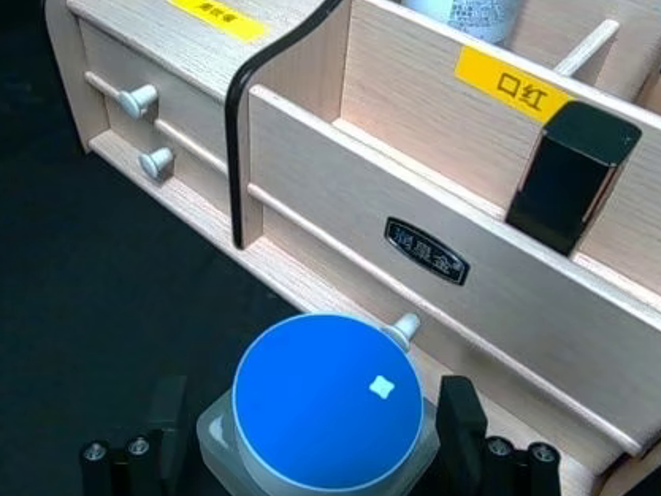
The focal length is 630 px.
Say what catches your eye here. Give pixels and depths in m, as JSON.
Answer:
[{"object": "blue-lidded jar", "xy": [328, 396], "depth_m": 0.178}]

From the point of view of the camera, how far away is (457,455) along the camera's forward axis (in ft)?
0.490

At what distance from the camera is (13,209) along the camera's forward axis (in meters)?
0.284

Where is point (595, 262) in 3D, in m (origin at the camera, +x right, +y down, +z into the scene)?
(0.094, 0.005, 0.231)

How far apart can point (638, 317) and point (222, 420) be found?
0.119 m

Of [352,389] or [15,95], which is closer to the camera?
[352,389]

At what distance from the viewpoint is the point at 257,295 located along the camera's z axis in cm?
26.4

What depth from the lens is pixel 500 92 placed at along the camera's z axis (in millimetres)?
214

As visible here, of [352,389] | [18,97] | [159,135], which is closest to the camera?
[352,389]

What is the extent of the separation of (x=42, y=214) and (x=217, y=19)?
0.405 ft

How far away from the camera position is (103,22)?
24.6 cm

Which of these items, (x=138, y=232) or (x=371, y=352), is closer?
(x=371, y=352)

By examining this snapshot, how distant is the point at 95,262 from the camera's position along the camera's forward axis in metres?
0.268

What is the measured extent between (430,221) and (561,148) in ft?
0.157

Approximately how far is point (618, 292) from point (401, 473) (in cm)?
7.5

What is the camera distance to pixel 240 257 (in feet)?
0.891

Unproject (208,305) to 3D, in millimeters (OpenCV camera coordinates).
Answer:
(-51, 23, 259)

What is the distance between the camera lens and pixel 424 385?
0.784 ft
